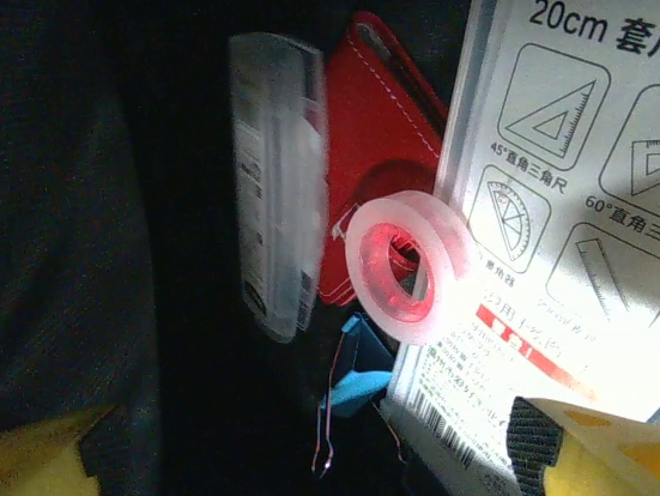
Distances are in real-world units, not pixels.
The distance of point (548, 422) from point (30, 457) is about 0.083m.
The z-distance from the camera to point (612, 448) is 0.070m.
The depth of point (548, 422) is 0.081m.
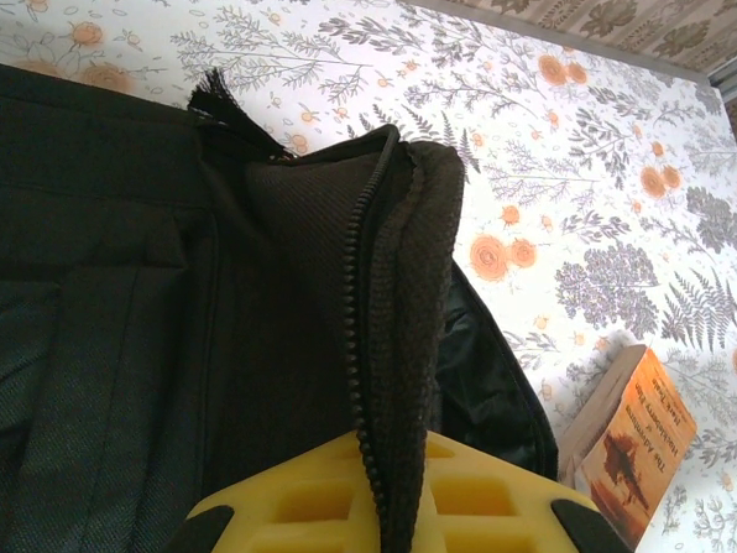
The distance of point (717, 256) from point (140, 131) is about 0.643m.
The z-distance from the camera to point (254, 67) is 0.394m.
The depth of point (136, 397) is 0.255m.
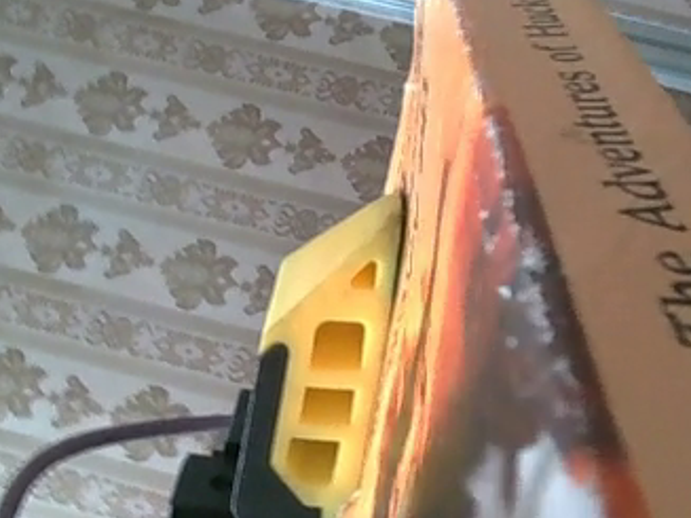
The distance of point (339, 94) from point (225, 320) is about 0.243m.
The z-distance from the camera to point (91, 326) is 0.776m.
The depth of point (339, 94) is 0.813m.
